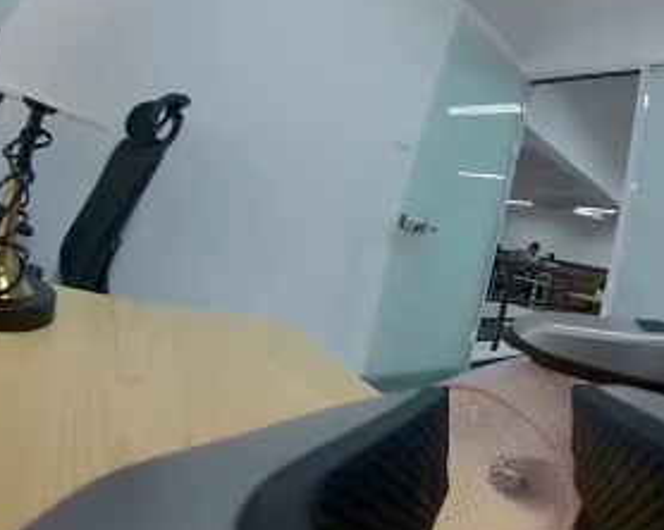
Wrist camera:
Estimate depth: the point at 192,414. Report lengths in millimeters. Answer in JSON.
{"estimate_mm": 324}

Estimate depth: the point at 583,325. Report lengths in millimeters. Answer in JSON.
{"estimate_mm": 126}

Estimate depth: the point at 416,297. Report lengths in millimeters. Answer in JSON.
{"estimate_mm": 2069}

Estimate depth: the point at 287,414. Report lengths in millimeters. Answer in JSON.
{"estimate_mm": 359}

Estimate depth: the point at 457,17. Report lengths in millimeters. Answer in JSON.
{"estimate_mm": 1790}

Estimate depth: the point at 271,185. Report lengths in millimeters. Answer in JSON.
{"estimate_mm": 1619}

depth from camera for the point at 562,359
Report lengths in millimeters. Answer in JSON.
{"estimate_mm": 124}

